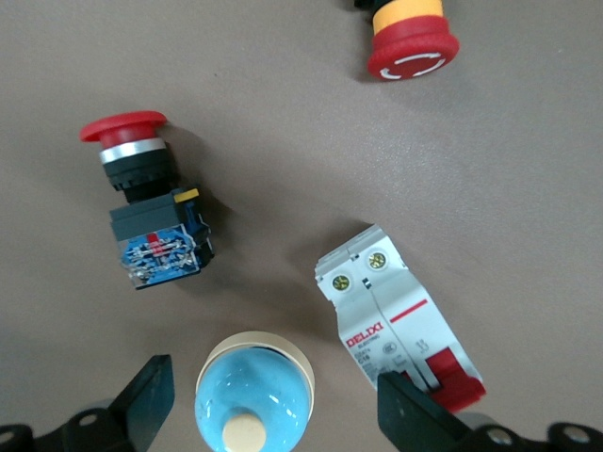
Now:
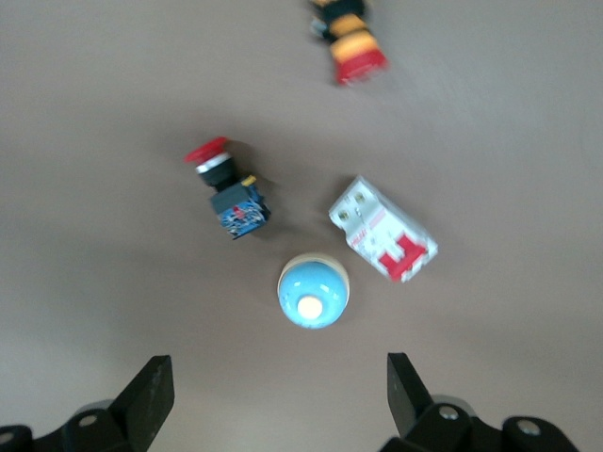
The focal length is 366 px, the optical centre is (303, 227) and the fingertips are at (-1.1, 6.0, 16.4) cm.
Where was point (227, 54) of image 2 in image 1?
out of view
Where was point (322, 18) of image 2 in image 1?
out of view
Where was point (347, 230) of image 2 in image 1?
[340, 308]
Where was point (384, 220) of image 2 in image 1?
[419, 316]
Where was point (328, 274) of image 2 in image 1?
[287, 375]
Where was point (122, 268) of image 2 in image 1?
out of view
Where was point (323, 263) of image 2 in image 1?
[281, 353]
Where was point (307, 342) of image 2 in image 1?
out of view
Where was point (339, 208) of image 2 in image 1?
[336, 269]
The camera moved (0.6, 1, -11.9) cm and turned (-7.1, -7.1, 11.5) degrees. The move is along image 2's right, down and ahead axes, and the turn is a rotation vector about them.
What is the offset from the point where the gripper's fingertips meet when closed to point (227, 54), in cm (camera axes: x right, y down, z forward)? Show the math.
In image 1: out of view, so can't triangulate
Depth ≈ 28.4 cm
Right of the camera ≈ -6.0 cm
Down from the camera ≈ -13.6 cm
From the fingertips = (right, down, depth) − fingertips = (-6.0, -13.6, 28.4) − (-1.1, 6.0, 16.4) = (-4.9, -19.6, 12.0) cm
Between the fingers? no
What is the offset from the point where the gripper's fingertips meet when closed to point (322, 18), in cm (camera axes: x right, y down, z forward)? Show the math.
In image 1: out of view, so can't triangulate
Depth ≈ 24.7 cm
Right of the camera ≈ 1.3 cm
Down from the camera ≈ -14.3 cm
From the fingertips = (right, down, depth) − fingertips = (1.3, -14.3, 24.7) − (-1.1, 6.0, 16.4) = (2.4, -20.3, 8.3) cm
Between the fingers? no
